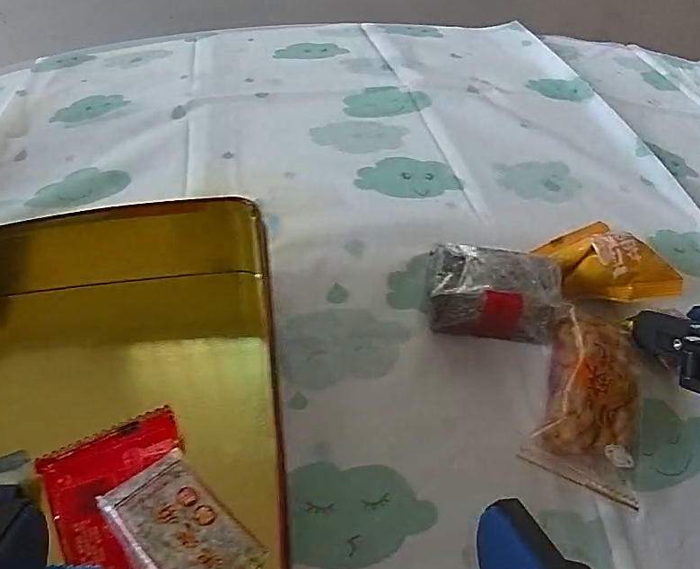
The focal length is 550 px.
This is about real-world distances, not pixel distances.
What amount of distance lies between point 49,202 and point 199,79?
0.595 feet

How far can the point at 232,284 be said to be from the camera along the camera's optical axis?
0.891 feet

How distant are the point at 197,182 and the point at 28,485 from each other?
211mm

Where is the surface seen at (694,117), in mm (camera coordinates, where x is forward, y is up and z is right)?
(475, 180, 360)

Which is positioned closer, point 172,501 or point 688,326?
point 172,501

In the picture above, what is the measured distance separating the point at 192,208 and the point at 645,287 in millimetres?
229

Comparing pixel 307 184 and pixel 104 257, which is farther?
pixel 307 184

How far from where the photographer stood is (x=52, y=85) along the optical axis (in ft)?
1.440

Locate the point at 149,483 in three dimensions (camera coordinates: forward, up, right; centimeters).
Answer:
(15.9, -6.3, -6.3)

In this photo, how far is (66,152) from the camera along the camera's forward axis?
1.182 feet

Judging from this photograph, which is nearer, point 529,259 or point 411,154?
point 529,259

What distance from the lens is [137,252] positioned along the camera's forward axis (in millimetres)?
253

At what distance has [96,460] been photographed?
7.45 inches

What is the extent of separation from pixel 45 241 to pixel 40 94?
0.278 m

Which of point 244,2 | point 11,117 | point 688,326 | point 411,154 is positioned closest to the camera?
point 688,326

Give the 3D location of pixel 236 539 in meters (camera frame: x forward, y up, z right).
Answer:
(0.152, -0.077, -0.033)

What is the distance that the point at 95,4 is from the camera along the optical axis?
39.25 inches

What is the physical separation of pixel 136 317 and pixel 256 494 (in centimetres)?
11.0

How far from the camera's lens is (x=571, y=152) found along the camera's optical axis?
38.5cm

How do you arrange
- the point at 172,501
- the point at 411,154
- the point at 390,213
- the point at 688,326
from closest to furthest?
the point at 172,501, the point at 688,326, the point at 390,213, the point at 411,154

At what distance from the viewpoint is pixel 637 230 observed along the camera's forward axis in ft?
1.080

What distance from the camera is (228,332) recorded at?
0.827ft

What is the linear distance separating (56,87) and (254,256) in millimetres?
328
